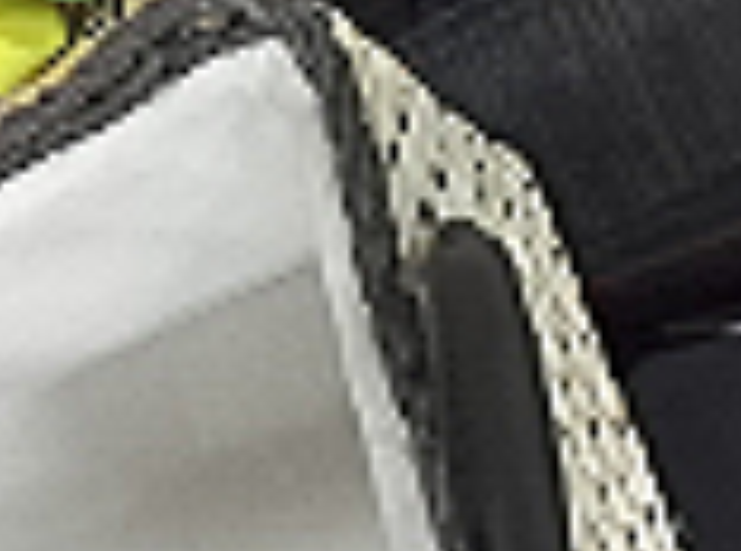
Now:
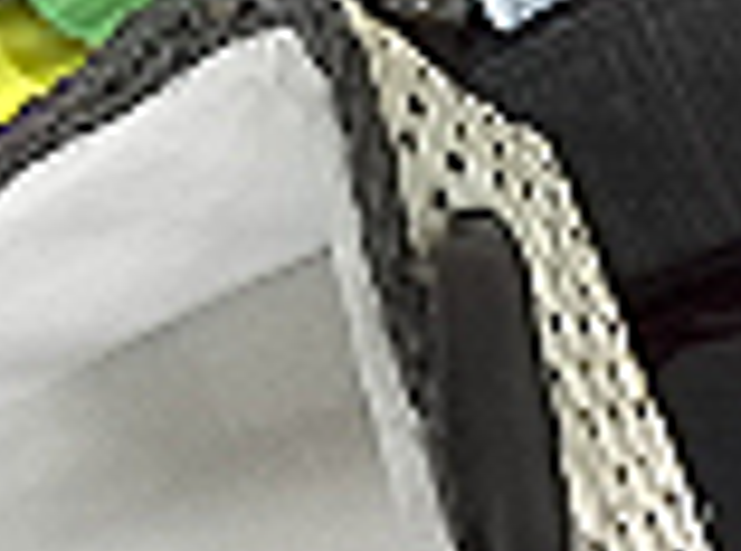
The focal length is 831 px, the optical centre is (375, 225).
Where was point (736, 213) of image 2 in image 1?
[680, 167]
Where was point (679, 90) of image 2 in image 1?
[624, 49]
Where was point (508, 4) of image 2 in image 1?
out of view
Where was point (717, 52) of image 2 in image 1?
[661, 11]
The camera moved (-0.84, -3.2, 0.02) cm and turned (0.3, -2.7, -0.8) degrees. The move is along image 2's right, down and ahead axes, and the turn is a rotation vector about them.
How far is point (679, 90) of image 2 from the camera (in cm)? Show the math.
Same point in image 1: (624, 49)
Lens distortion: small
With the camera's turn undone = (624, 49) rotated by (-0.3, 2.7, 0.8) degrees = (669, 55)
Disparity in y = 55 - 90 = -35 px
Pixels from centre = 55 - 225 = -170 px
Depth = (focal length * move down - pixels from centre * move ahead) / disparity = (831 * (-3.2) - (-170) * 0.02) / (-35) = (-2659.2 - (-3.4)) / (-35) = -2655.8 / (-35) = 75.9 cm
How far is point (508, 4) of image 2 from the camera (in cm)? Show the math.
Same point in image 1: out of view, so can't triangulate
Estimated depth ~ 59.2 cm
